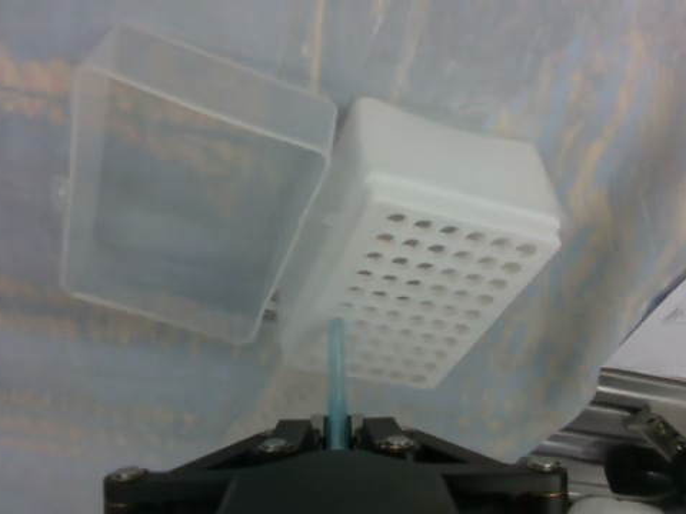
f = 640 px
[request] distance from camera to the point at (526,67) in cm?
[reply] 24.3
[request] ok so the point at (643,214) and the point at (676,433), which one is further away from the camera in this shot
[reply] point at (676,433)
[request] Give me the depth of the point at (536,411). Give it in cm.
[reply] 44.0
